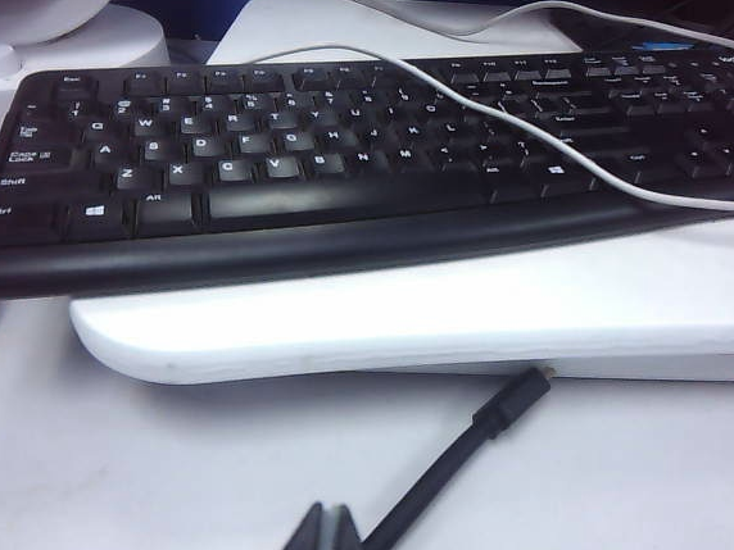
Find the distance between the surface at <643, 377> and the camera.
9.3 inches

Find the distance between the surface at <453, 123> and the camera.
10.7 inches

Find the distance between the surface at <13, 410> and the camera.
9.4 inches

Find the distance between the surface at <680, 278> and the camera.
8.8 inches

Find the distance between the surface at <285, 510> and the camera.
8.2 inches

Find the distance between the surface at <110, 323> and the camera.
7.9 inches

